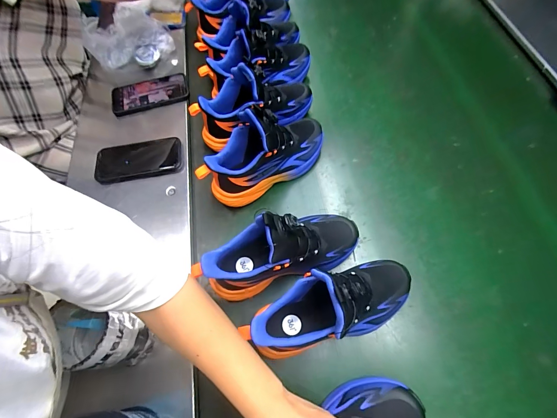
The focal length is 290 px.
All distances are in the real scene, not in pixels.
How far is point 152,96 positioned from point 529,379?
2.747 feet

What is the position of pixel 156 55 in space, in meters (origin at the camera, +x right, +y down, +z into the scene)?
(-0.296, -0.372, 0.704)

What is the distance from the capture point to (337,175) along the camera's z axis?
0.571m

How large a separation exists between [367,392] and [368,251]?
0.205 meters

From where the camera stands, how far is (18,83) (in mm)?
599

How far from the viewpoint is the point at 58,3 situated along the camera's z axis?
59.0 centimetres

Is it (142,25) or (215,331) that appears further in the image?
(142,25)

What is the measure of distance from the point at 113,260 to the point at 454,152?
2.009 feet

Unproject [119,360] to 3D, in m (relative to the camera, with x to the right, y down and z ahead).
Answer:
(-0.202, 0.194, 0.371)

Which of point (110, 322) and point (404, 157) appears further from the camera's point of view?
point (404, 157)

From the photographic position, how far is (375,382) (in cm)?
38.6

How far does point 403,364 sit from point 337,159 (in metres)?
0.371

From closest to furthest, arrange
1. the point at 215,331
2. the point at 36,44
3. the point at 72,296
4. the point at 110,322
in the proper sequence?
the point at 72,296 < the point at 215,331 < the point at 110,322 < the point at 36,44

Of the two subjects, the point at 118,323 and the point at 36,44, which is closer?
the point at 118,323

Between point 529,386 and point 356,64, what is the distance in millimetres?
668

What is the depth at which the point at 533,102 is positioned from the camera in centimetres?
64.1

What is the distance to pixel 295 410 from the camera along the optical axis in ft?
0.968

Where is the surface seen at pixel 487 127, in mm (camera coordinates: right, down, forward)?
(443, -173, 617)

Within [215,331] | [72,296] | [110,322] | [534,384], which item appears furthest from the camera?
[534,384]

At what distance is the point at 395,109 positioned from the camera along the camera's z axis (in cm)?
63.1

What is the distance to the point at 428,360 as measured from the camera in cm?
42.0

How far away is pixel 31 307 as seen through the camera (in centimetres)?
25.0

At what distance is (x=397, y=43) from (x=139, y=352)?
0.857m
